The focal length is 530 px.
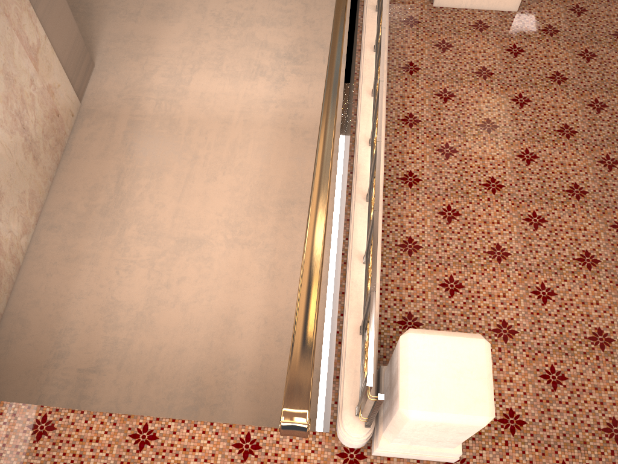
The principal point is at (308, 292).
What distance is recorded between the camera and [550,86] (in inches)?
160

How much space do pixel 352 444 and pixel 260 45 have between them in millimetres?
7552

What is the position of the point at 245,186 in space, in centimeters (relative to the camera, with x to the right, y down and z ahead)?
(-88, -147, 732)

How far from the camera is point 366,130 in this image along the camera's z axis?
11.6ft

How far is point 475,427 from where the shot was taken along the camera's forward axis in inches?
86.1

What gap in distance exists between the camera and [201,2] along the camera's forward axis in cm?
899

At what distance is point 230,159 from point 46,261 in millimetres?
2796

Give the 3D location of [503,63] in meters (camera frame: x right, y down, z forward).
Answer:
(1.53, -1.80, 4.18)

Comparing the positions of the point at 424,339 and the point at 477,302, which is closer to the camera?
the point at 424,339

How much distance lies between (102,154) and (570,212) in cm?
633

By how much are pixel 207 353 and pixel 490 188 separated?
3.85 meters

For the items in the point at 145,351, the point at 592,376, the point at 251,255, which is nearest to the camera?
the point at 592,376

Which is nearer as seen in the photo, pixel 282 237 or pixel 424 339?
pixel 424 339

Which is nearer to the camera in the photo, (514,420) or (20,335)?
(514,420)

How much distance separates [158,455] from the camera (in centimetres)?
286

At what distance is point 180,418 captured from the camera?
233 inches

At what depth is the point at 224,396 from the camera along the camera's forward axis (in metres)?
6.03

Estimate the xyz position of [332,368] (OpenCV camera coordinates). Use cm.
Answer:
(15, 48, 335)

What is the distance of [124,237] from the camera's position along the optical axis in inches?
274

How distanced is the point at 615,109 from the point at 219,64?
613 centimetres

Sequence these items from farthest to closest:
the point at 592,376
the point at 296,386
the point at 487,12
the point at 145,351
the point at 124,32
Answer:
the point at 124,32, the point at 145,351, the point at 487,12, the point at 592,376, the point at 296,386

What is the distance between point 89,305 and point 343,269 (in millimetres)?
4305

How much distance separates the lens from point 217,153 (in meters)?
7.57
